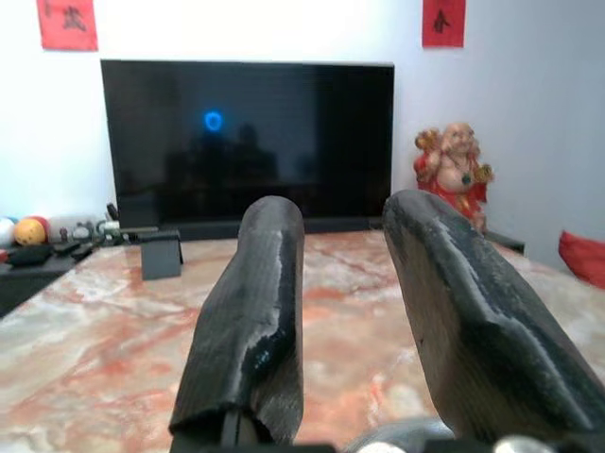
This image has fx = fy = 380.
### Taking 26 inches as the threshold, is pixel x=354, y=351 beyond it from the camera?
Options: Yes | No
No

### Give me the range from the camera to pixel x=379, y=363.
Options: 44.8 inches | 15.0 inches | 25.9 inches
15.0 inches

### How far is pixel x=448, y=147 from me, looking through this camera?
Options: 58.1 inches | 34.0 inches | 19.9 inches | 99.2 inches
58.1 inches

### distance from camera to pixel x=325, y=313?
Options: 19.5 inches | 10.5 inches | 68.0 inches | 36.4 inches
19.5 inches

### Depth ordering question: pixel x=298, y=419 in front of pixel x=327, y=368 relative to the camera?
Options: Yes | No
Yes

